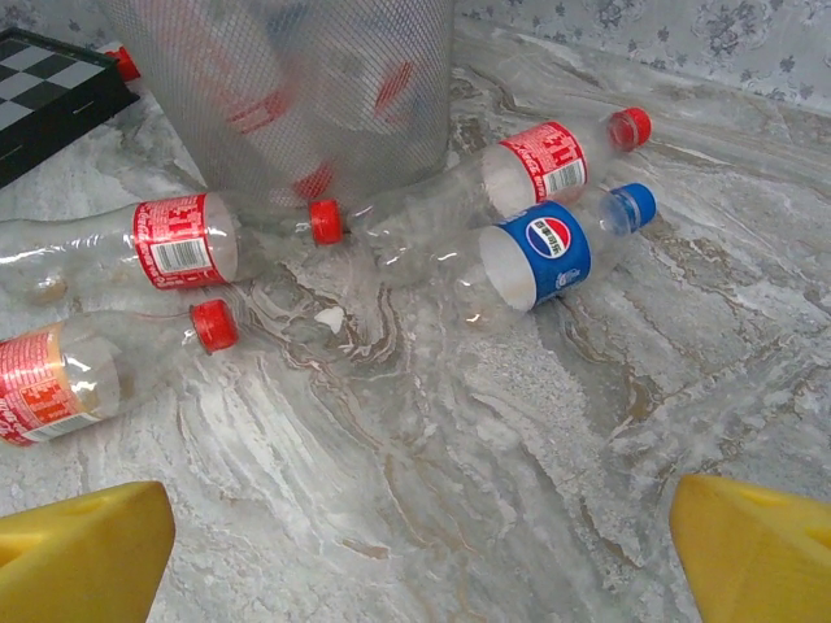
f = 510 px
(1) how far away is the blue Pepsi label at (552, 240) from the gripper's fingertips in x, y and z? use centimeters and camera axes x right, y down, z forward, measuring from the fingertips.
Solution: (7.7, -7.7, 20.0)
(2) Give me the position of the white bottle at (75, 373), taking the gripper's closed fingertip point as the reference, in centimeters along the camera axes (x right, y down, z forward).
Solution: (-18.2, -0.3, 17.3)
